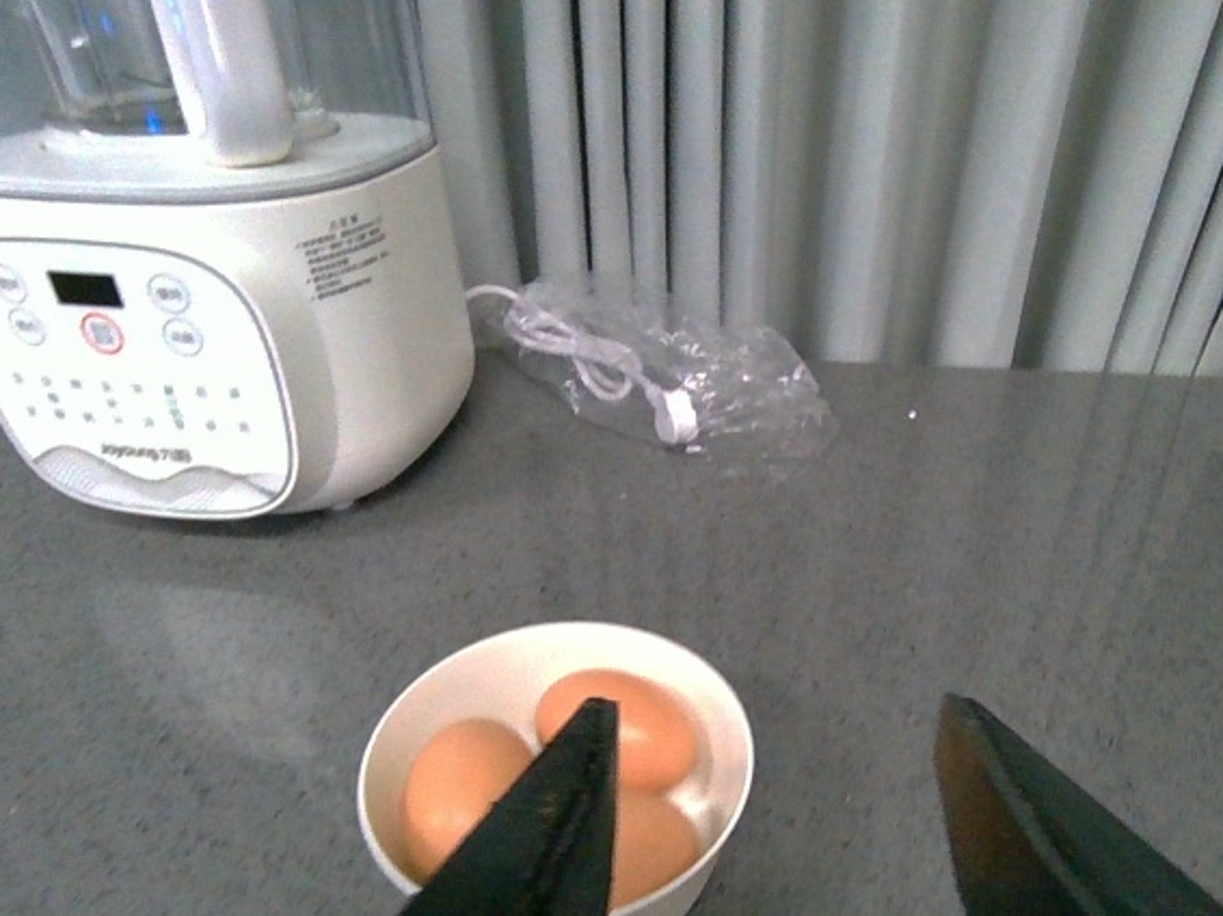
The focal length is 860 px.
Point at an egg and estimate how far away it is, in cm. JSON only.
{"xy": [463, 772], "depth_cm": 26.0}
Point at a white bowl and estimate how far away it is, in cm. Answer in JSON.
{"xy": [498, 679], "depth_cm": 30.3}
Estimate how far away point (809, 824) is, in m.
0.300
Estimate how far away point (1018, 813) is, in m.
0.079
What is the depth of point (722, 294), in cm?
63.2
